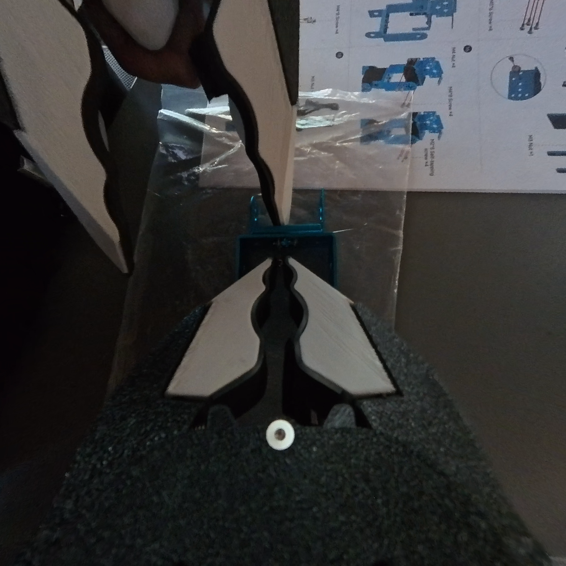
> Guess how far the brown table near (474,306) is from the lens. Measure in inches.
5.7 inches
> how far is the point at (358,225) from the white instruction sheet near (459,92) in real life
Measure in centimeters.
11.4 centimeters
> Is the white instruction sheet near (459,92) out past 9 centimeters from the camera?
yep
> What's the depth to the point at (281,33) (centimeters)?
9.2 centimeters
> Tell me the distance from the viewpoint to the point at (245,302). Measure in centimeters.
9.7 centimeters
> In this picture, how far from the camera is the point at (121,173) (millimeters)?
174 millimeters
